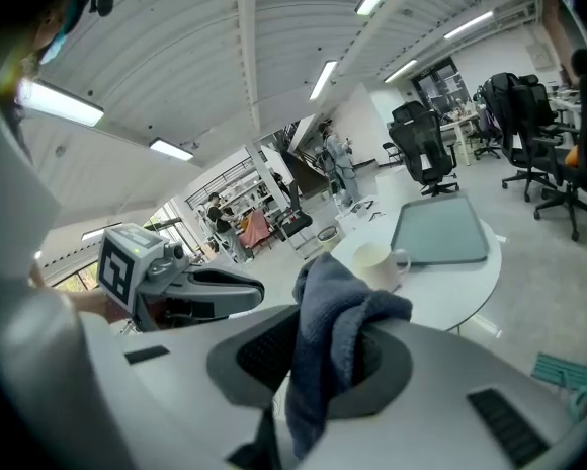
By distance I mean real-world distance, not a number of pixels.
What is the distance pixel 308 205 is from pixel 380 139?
2849 mm

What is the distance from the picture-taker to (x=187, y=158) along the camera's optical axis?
7.880ft

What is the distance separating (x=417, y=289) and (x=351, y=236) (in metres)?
0.353

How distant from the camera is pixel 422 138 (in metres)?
0.950

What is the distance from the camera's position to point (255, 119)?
2.847 meters

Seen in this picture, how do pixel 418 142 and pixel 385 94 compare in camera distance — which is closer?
pixel 418 142

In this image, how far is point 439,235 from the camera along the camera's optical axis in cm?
29.0

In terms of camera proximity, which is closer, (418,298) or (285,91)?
(418,298)

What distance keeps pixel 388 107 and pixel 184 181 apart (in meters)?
5.909

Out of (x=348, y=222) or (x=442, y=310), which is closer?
(x=442, y=310)

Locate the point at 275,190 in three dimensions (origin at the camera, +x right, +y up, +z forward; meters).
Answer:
(-0.462, 1.119, 3.814)

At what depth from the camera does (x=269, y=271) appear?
2.323m

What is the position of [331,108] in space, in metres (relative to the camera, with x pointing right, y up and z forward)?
(1.110, 3.991, 3.872)

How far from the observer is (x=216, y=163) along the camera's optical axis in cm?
358.2

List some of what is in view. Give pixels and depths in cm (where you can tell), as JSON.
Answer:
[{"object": "mug", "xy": [378, 266], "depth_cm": 25.4}, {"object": "cloth", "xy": [330, 320]}]

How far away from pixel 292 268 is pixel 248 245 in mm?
1349

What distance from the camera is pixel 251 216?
2948 mm

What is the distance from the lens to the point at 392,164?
3.570 m
